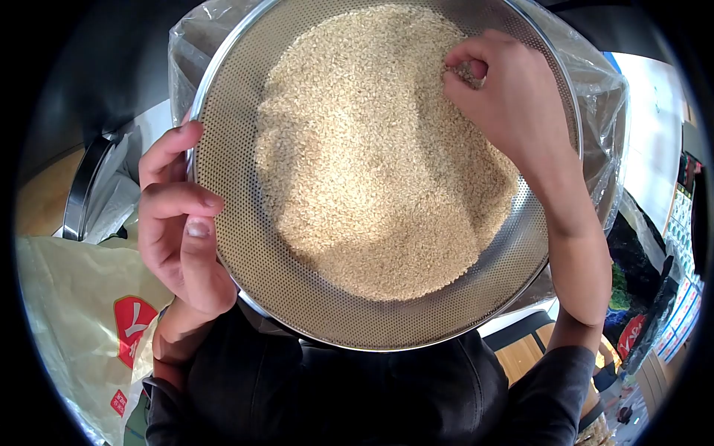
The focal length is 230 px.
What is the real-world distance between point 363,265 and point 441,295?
0.11 meters

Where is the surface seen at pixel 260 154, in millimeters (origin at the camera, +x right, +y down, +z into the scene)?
(-96, -65, 194)

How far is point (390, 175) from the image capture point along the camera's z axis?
23.3 cm

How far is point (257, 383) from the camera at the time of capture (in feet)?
0.60

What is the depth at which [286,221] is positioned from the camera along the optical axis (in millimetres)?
224

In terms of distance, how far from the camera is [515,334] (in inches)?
31.38

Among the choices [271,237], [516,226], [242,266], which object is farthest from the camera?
[516,226]

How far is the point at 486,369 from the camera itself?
0.19 metres

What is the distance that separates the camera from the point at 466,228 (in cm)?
26.2

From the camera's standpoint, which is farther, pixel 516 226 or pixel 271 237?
pixel 516 226

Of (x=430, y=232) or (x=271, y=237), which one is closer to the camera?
(x=271, y=237)

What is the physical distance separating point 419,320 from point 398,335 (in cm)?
3.5

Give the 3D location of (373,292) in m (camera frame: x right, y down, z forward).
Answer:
(0.014, 0.084, 0.271)

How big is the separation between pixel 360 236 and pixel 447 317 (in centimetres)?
14.9

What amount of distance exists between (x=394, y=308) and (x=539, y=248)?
202 mm

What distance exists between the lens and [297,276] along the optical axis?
240mm

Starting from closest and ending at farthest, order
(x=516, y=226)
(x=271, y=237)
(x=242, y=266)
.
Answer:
(x=242, y=266) → (x=271, y=237) → (x=516, y=226)

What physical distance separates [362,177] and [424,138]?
0.08 metres

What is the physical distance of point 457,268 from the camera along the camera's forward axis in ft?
0.91

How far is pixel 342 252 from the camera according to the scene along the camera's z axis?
0.26 m

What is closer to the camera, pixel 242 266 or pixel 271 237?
pixel 242 266

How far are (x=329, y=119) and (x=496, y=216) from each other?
0.23 m

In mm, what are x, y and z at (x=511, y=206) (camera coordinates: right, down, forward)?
(202, -23, 259)
